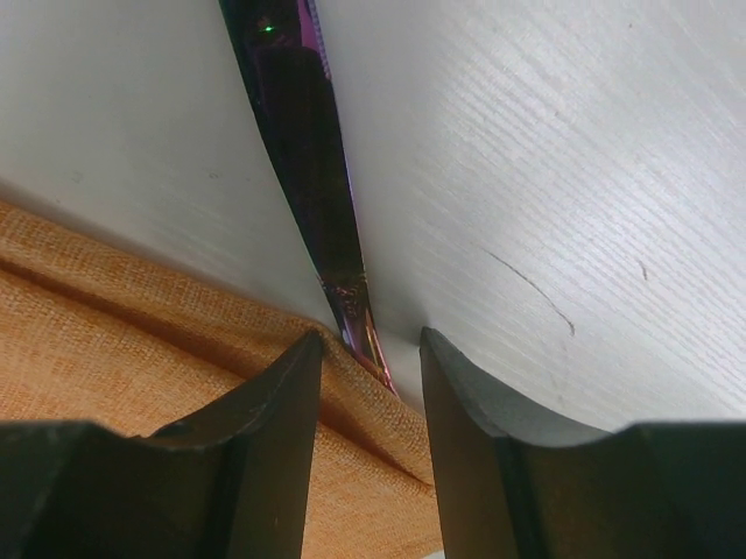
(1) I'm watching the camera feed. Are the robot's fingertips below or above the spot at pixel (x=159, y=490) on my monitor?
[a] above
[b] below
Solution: a
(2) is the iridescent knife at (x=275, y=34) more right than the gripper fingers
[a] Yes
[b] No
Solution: b
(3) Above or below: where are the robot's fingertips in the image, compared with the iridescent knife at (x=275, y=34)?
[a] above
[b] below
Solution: b
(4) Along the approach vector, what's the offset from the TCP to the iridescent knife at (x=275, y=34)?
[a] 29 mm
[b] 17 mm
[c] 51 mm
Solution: a
